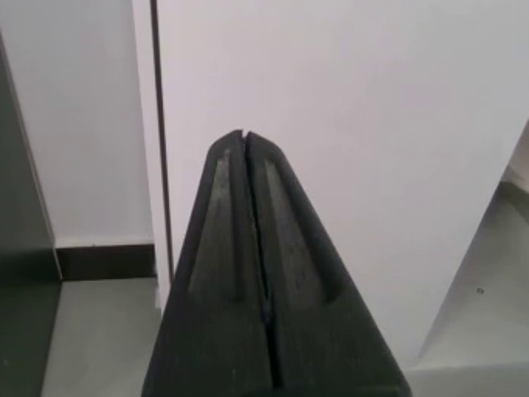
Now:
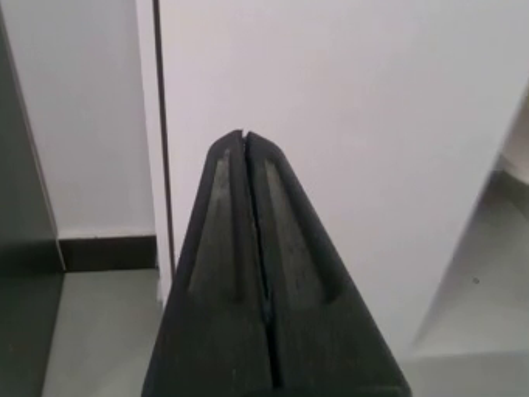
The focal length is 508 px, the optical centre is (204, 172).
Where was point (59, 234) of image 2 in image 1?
[56, 243]
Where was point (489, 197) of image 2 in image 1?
[496, 206]
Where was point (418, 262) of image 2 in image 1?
[423, 275]
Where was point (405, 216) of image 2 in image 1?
[411, 228]
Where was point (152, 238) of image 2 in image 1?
[150, 246]
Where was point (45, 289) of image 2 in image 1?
[42, 298]
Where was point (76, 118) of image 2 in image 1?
[74, 126]
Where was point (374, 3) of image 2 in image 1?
[381, 12]
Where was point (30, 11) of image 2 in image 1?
[27, 17]
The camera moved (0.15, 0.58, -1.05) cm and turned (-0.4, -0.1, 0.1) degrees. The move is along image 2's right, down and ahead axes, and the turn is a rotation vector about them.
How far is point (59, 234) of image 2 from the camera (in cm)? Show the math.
Match in image 1: (56, 243)
Lens distortion: small
With the camera's turn undone = (56, 243) rotated by (0.4, 0.1, -0.1) degrees = (57, 240)
Disparity in y = 240 - 234 = 6 px, too small to triangulate
Depth by eye ≈ 79.3 cm
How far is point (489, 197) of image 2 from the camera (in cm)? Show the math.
Match in image 1: (496, 206)
Lens distortion: small
With the camera's turn undone = (496, 206) rotated by (0.4, 0.1, -0.1) degrees = (497, 202)
Disparity in x = 497 - 489 = 8 px, too small to triangulate
Depth by eye ≈ 74.3 cm
